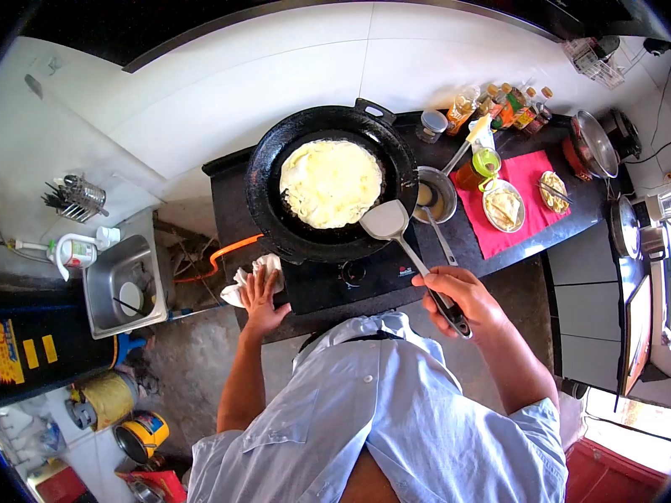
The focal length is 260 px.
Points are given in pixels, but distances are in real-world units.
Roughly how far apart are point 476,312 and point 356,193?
36.3cm

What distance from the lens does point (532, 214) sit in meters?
0.71

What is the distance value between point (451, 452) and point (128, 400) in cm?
182.1

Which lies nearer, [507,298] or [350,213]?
[350,213]

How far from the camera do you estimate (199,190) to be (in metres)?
0.82

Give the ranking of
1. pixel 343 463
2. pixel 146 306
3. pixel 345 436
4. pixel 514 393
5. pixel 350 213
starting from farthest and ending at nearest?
pixel 146 306, pixel 350 213, pixel 514 393, pixel 345 436, pixel 343 463

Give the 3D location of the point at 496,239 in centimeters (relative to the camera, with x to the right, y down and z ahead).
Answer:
(49.6, -3.9, 68.5)

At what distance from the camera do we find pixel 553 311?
4.431 feet

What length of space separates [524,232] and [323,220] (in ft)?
2.22

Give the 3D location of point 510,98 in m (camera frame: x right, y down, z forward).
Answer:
(0.542, -0.484, 0.558)

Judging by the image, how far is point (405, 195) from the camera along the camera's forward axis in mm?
525

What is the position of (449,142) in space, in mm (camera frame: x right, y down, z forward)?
(386, -377, 765)

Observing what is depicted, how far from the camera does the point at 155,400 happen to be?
1218 mm

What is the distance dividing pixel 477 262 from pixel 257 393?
0.68 metres

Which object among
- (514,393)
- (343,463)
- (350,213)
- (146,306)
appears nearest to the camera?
(343,463)

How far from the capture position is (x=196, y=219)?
3.182 feet

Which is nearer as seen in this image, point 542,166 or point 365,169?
point 365,169

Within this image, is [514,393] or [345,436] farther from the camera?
[514,393]

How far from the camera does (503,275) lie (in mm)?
1484

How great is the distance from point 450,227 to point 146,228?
38.80 inches

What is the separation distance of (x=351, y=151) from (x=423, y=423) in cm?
54.7

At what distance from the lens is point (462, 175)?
2.268ft

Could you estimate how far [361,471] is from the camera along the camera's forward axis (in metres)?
0.17
